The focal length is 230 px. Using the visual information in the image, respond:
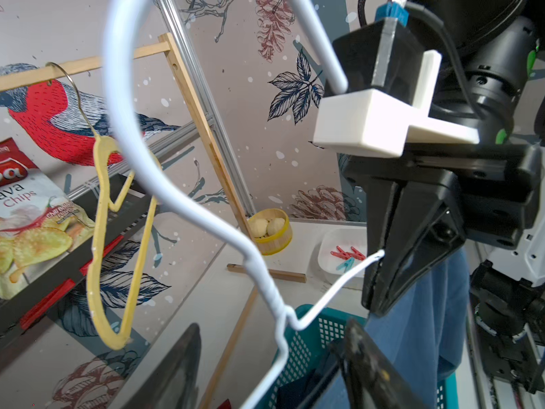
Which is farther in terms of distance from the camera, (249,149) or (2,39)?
(249,149)

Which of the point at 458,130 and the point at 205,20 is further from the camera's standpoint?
the point at 205,20

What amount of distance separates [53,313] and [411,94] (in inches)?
28.48

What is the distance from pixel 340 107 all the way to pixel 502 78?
0.436 ft

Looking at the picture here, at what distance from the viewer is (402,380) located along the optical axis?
0.065m

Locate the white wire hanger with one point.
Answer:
(262, 279)

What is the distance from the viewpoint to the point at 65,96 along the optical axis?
50.0cm

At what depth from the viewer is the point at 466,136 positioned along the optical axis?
0.125 m

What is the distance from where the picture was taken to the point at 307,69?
24.79 inches

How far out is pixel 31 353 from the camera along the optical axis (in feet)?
1.533

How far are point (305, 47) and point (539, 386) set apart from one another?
768 mm

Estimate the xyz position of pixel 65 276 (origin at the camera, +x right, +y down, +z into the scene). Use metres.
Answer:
(-0.341, 0.111, 0.373)

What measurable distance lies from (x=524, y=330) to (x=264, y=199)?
0.781 metres

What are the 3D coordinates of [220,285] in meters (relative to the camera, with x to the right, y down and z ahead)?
(-0.169, 0.243, 0.737)

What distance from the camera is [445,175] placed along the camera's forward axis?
0.426ft

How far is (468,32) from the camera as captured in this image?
0.467 feet

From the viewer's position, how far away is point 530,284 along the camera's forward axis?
13.83 inches

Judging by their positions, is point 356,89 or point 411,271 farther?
point 411,271
